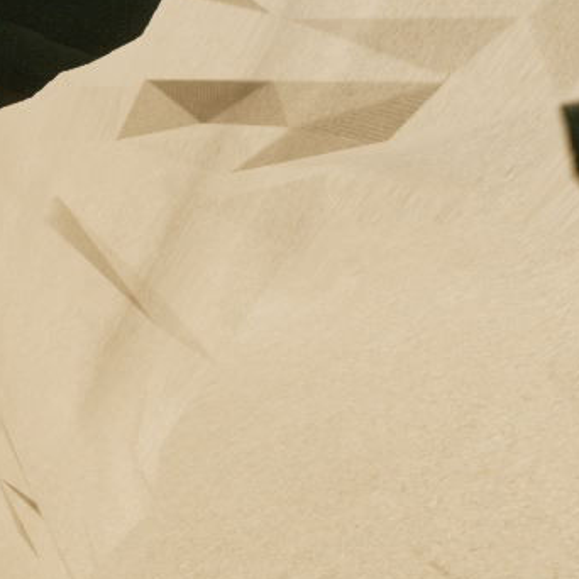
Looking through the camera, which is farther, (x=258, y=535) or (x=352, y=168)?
(x=352, y=168)

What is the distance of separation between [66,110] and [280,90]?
9.39ft

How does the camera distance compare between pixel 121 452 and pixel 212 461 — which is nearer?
pixel 212 461

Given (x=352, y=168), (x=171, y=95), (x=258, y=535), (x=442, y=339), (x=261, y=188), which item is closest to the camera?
(x=258, y=535)

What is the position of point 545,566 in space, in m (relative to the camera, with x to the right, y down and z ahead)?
(0.56, 0.61, 1.39)

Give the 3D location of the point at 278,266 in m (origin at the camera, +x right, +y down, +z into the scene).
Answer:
(-0.08, -0.15, 3.21)

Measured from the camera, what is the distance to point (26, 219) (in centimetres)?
558

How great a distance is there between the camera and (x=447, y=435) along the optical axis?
1.80m

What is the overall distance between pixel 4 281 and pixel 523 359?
216 inches

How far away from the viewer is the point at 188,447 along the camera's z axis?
2579mm

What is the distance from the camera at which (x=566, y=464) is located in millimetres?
1534

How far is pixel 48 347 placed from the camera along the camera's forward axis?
193 inches

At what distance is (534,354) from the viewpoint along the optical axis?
6.02ft

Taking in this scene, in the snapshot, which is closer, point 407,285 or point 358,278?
point 407,285

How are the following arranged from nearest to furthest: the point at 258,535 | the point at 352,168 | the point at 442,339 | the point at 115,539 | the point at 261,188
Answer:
the point at 258,535, the point at 442,339, the point at 352,168, the point at 261,188, the point at 115,539

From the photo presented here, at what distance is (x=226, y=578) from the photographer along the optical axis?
1776mm

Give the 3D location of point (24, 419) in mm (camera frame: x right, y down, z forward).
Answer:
(-2448, 1182, 4803)

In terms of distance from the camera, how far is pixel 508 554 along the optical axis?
57.4 inches

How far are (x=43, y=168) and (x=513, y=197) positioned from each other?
4.57 meters

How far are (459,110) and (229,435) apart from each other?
1875 mm

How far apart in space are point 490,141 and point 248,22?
6.22 ft

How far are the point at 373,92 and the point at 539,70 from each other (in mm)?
875

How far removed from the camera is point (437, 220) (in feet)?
8.10
